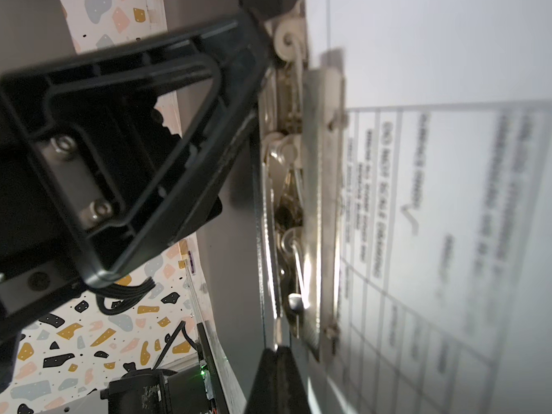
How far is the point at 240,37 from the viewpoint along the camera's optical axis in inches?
2.77

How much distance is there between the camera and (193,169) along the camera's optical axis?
8.3 centimetres

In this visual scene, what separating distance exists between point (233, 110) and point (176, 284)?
0.702 metres

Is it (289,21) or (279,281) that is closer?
(289,21)

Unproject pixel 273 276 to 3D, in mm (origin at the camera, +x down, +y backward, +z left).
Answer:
(21, -89, 1)

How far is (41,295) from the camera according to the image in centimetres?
8.9

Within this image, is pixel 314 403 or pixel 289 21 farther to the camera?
pixel 314 403

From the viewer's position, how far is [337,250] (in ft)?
0.232

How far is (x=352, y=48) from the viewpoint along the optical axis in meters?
0.052

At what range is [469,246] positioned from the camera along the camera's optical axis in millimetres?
40

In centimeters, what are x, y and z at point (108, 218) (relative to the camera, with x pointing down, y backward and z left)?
(0.4, -9.1, 5.5)

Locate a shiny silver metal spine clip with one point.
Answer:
(316, 199)

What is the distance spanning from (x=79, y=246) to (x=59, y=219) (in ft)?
0.045

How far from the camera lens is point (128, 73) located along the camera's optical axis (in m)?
0.080

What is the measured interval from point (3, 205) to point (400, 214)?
117 millimetres

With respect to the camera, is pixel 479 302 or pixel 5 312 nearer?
pixel 479 302

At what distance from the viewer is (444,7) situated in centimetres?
3.7

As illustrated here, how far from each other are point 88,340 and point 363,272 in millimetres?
795
